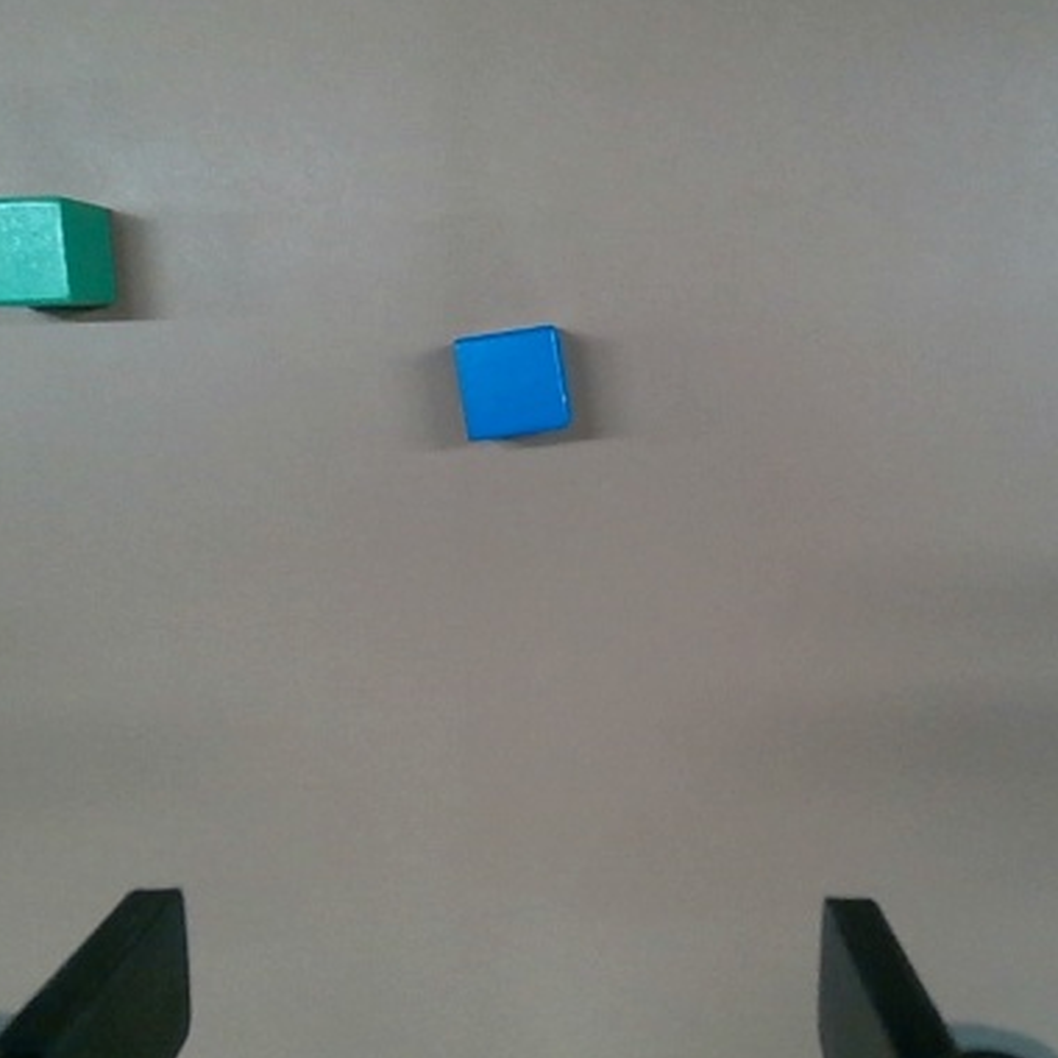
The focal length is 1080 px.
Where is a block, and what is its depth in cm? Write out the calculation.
Position in the image: (37, 251)
Edge pixels: (38, 199), (38, 307)
Size in the image = 307 - 199 = 108 px
True size: about 5.1 cm
Depth = focal length * true size / size in the image = 1080 * 5.1 / 108 = 51.0 cm
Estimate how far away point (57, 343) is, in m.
0.564
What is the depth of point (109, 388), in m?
0.567
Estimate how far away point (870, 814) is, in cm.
59.8
